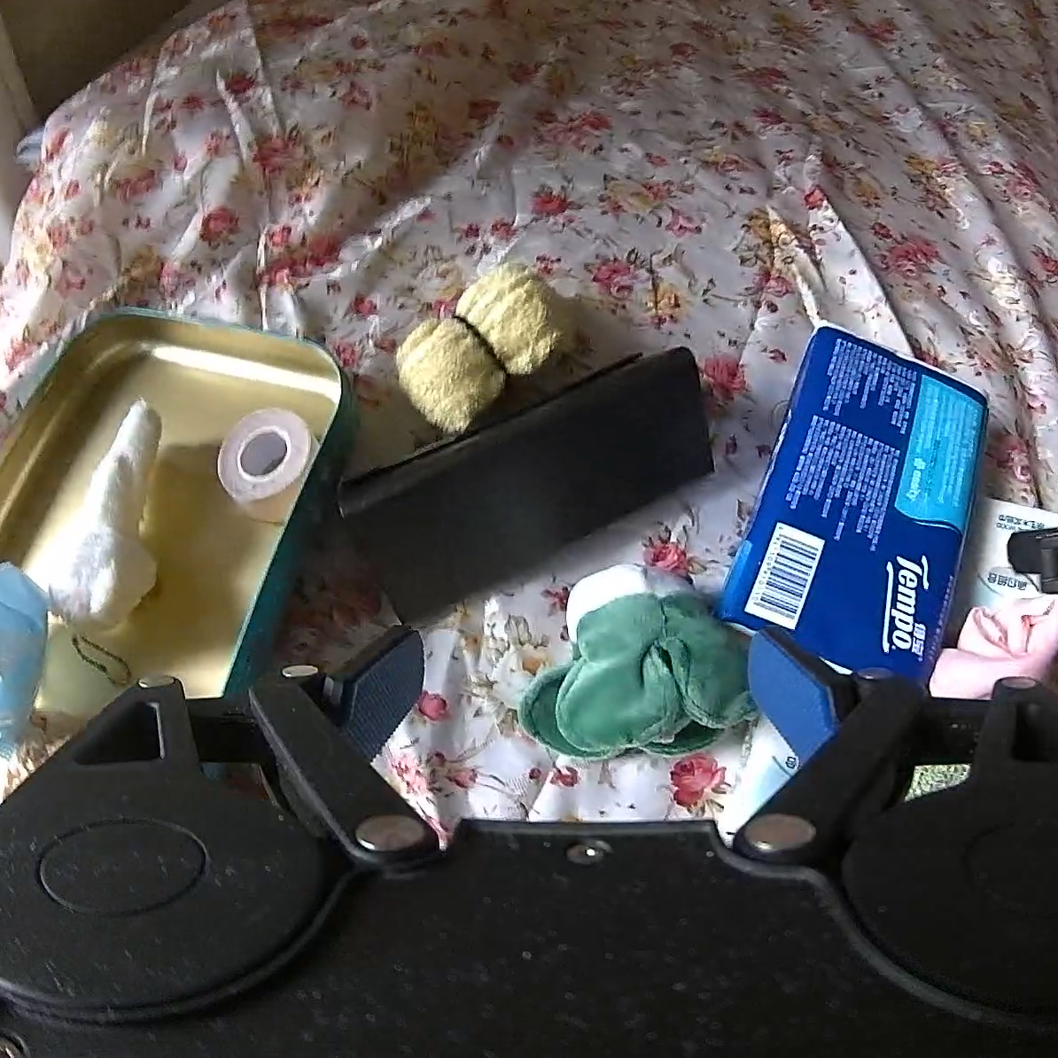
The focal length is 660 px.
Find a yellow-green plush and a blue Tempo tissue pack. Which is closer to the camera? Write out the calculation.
Yellow-green plush: pixel (505, 328), depth ≈ 29.6 cm
Blue Tempo tissue pack: pixel (850, 551), depth ≈ 25.3 cm
Depths: 25.3 < 29.6
Closer: blue Tempo tissue pack
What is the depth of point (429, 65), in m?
0.376
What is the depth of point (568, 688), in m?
0.233
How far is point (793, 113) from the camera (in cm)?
46.3
